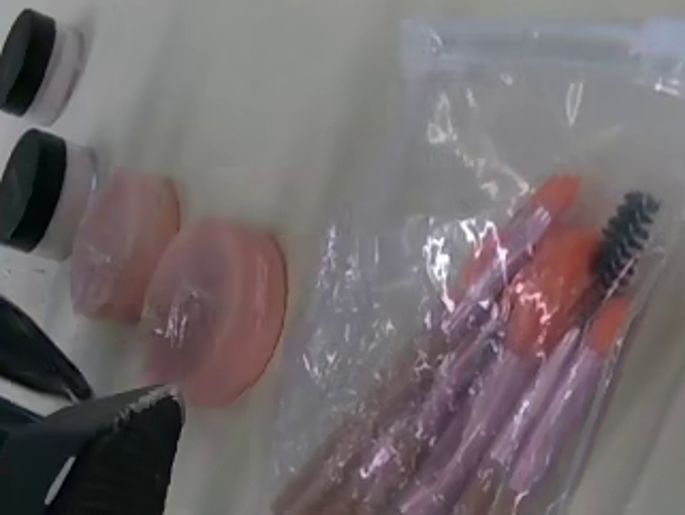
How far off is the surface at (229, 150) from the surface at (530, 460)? 6.9 in.
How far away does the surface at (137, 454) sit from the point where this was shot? 3.3 in.
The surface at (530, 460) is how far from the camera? 5.9 in.
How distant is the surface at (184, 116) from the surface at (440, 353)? 7.4 in.
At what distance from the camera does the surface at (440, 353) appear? 7.0 in.
